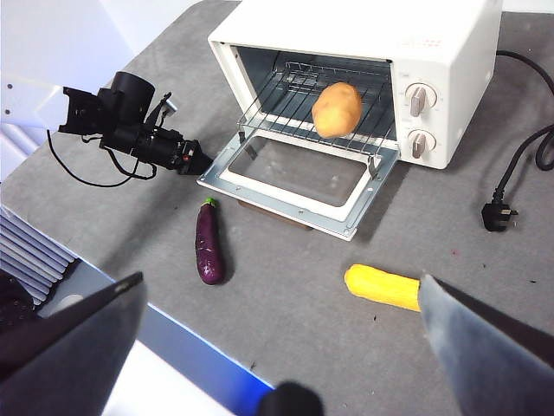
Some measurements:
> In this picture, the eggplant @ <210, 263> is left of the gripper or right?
left
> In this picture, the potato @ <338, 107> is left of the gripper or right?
right
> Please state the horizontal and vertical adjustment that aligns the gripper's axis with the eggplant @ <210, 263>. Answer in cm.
10 cm to the left, 20 cm down
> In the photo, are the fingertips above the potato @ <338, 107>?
no
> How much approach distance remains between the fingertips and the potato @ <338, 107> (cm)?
42 cm
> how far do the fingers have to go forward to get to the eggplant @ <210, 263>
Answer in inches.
15 in
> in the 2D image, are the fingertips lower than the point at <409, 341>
no
